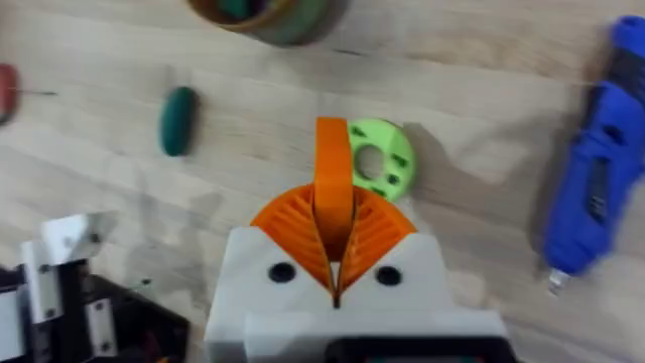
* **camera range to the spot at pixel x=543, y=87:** 0.332 m
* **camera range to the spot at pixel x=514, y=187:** 0.344 m
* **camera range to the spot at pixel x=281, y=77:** 0.428 m
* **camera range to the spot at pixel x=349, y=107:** 0.400 m
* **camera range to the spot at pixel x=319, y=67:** 0.410 m
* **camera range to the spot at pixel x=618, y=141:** 0.282 m
